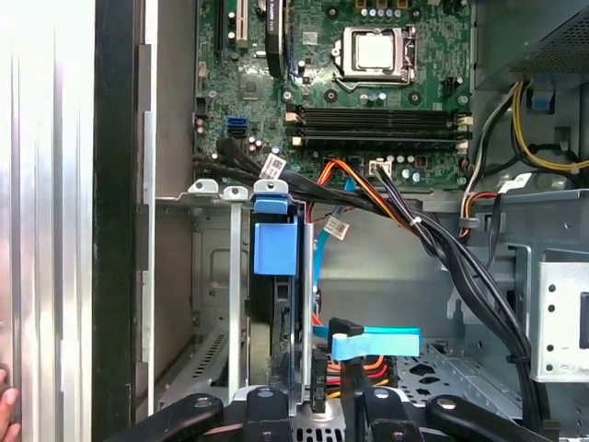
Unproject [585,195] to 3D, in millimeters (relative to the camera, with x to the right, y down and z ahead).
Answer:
(157, -16, 195)

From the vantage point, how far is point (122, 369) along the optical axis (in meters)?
0.17

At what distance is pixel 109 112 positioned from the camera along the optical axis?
6.53 inches

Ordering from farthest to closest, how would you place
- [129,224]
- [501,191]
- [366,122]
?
[366,122]
[501,191]
[129,224]

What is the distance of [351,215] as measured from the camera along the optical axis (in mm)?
344

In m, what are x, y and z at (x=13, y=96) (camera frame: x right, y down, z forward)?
(-0.266, -0.122, 0.340)

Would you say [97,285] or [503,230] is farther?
[503,230]

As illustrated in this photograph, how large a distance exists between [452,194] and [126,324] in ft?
0.95

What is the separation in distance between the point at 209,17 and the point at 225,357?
28.9 centimetres

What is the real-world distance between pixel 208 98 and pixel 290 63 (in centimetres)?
7.8

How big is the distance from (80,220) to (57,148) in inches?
2.81

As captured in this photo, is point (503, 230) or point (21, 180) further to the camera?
point (21, 180)

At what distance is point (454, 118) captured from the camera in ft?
1.03

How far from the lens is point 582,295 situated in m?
0.18

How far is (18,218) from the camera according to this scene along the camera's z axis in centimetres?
34.1

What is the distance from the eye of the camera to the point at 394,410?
0.10m

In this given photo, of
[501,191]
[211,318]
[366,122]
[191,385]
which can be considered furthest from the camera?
[211,318]

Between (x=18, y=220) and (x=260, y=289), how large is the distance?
11.39 inches

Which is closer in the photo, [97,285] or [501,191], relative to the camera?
[97,285]

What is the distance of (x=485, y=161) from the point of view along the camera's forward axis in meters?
0.32

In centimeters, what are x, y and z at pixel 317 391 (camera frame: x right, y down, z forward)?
(1.3, 9.2, 20.0)

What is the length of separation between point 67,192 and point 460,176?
0.36 metres

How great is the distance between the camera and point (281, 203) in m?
0.18
